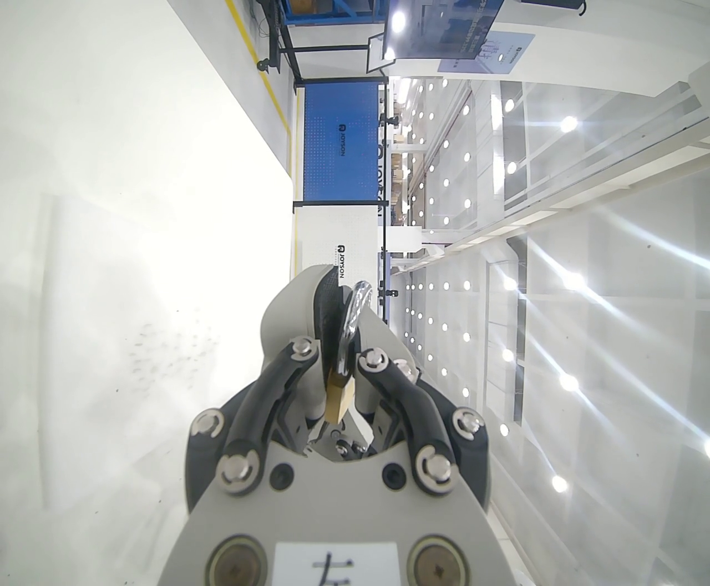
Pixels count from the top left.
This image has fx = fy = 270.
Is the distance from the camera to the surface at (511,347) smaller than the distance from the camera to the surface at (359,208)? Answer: Nope.
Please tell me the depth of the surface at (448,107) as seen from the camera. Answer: Around 23.9 ft.
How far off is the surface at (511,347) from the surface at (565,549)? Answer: Around 14.1 ft.
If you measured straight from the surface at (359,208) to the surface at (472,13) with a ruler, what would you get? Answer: Around 6.3 ft.
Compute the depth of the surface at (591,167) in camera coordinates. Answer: Around 14.7 ft.
